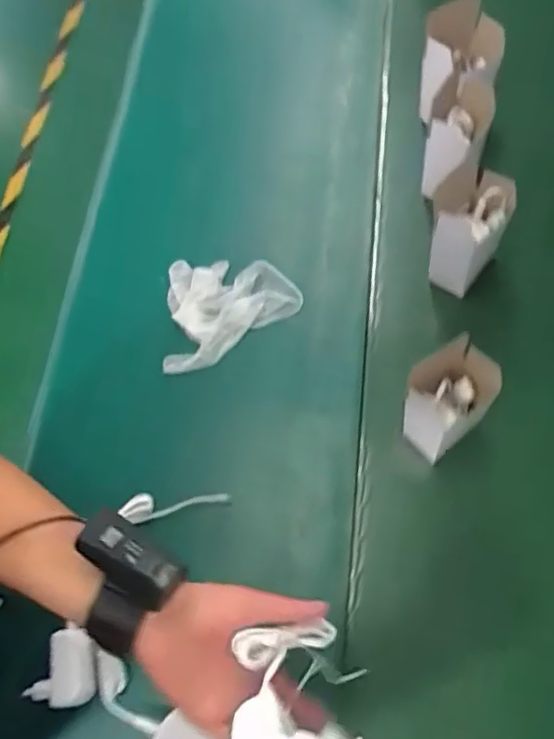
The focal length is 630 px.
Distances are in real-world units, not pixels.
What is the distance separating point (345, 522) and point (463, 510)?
0.11 meters

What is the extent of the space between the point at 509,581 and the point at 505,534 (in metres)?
0.04

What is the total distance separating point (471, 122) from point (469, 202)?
10.2cm

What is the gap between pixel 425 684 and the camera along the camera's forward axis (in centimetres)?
53.1

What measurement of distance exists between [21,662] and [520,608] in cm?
43.7

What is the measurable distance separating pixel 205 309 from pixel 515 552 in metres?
0.40

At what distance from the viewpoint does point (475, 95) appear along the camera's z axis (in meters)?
0.68

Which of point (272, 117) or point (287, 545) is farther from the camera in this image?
point (272, 117)

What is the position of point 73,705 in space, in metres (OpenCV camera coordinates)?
(-0.176, 0.291, 0.537)

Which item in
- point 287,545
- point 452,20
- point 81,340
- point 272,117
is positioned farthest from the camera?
point 272,117

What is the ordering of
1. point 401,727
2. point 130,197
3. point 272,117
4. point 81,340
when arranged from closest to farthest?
point 401,727, point 81,340, point 272,117, point 130,197

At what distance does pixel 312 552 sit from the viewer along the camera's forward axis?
0.58 m

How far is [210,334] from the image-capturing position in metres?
0.68

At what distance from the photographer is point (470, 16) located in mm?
672

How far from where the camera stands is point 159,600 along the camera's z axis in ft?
1.27

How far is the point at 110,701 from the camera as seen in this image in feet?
1.78

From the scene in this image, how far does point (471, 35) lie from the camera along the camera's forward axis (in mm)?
690

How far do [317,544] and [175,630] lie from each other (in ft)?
0.71

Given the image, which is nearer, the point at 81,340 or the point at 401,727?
the point at 401,727

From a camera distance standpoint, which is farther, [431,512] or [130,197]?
[130,197]

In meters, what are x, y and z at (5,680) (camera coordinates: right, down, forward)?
(-0.236, 0.270, 0.538)

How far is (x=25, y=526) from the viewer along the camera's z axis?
40.8 cm

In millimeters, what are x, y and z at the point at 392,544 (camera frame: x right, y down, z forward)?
(108, 165, 590)
